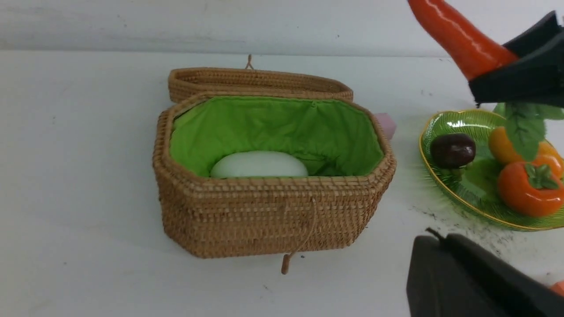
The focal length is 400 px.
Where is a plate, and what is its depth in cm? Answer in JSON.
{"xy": [470, 189], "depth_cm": 61.4}
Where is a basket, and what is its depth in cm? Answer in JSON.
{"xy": [265, 82], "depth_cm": 66.5}
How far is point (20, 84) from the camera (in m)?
0.626
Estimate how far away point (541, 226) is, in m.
0.558
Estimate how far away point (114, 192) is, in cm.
51.4
